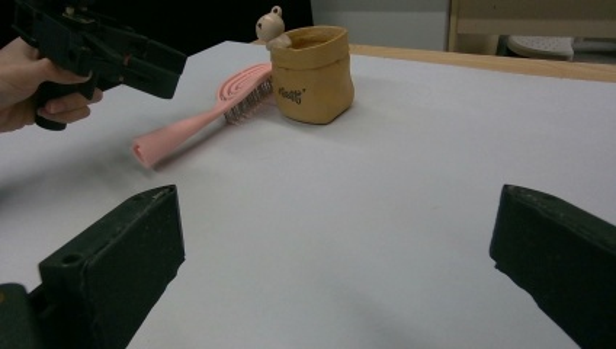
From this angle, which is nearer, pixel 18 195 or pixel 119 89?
pixel 18 195

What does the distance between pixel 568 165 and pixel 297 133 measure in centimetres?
21.6

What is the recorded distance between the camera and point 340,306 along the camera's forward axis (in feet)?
0.532

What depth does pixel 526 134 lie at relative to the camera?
0.245m

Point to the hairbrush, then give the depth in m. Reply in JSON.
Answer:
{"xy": [196, 119], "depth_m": 0.323}

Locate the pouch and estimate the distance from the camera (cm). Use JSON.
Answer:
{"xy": [313, 76], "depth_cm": 28.5}

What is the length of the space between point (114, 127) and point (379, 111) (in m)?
0.343

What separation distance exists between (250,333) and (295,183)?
0.387ft

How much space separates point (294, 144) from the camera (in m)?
0.297

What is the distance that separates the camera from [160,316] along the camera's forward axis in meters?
0.177

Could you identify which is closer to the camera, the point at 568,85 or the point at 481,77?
the point at 568,85

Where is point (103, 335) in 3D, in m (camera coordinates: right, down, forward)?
(-0.039, 0.031, 0.061)

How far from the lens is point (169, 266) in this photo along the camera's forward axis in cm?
8.3

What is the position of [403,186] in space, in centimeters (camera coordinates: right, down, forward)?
(6.8, 0.9, 22.4)

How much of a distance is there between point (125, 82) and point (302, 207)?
0.576 feet

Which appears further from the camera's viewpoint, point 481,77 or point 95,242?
point 481,77

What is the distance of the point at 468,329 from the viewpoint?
142 millimetres

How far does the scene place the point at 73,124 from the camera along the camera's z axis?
455mm

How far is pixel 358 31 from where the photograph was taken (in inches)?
63.70
